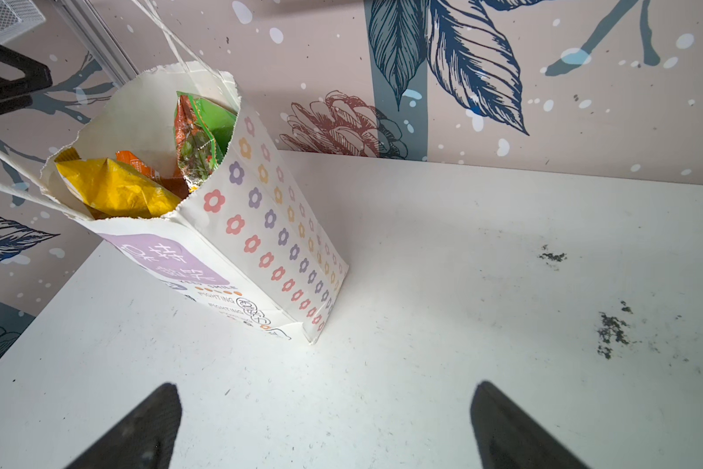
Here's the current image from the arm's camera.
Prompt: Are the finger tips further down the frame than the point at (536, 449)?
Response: No.

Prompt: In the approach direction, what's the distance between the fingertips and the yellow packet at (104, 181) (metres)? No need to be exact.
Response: 0.17 m forward.

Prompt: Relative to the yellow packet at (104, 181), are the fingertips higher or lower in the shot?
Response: In the shot, the fingertips appear lower than the yellow packet at (104, 181).

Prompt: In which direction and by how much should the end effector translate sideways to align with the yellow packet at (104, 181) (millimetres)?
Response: Around 184 mm left.

